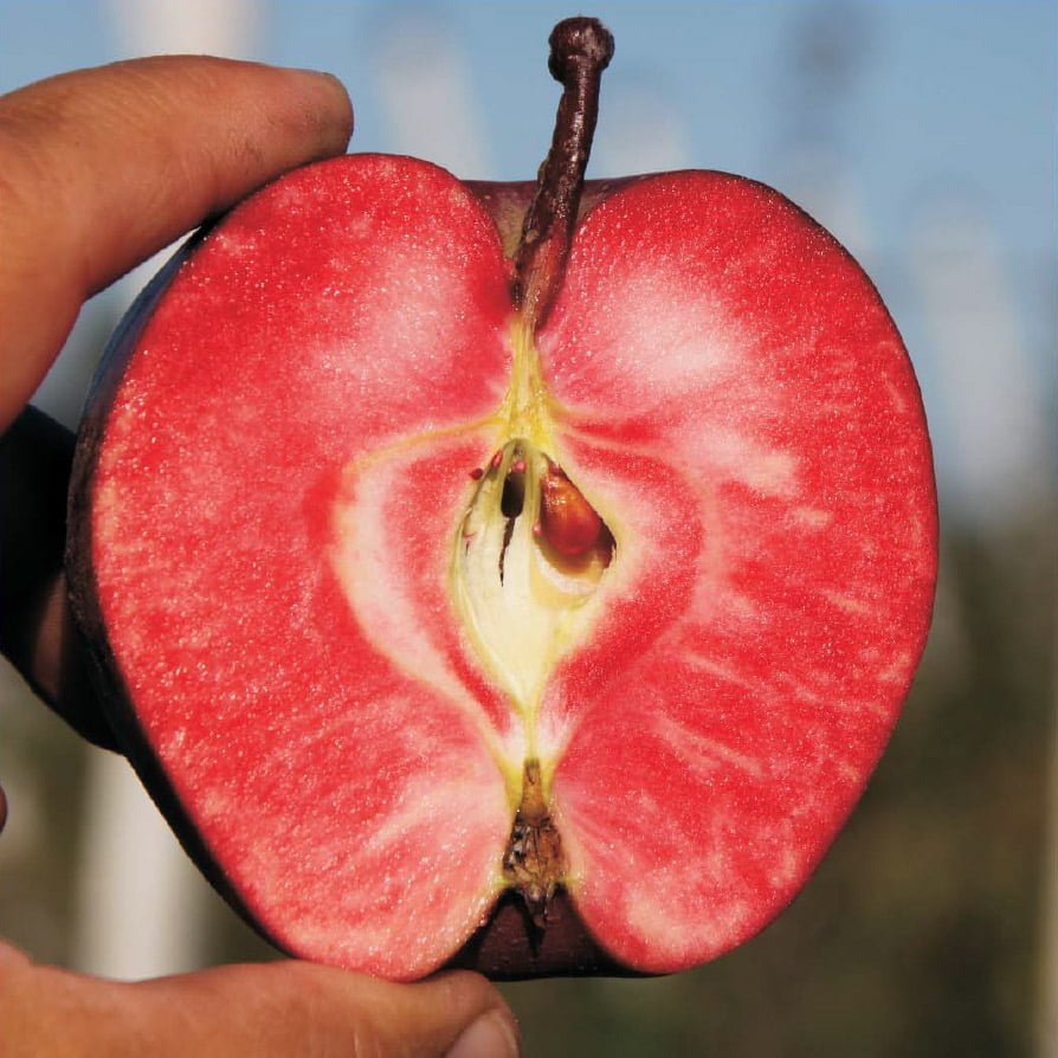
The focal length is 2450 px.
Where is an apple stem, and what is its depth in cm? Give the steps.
Location: (561, 167)
Opposite edges: (530, 328), (589, 18)
Span in the image = sqrt((589 - 530)^2 + (328 - 18)^2) = 316 px
Physical span: about 2.6 cm
Depth = focal length * physical span / span in the image = 2450 * 2.6 / 316 = 20.2 cm
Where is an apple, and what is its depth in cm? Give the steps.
Location: (509, 559)
Opposite edges: (104, 694), (921, 410)
Span in the image = sqrt((921 - 104)^2 + (694 - 410)^2) = 865 px
Physical span: about 7.2 cm
Depth = focal length * physical span / span in the image = 2450 * 7.2 / 865 = 20.4 cm
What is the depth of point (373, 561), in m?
0.202
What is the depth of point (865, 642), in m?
0.206
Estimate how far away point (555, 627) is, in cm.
21.0
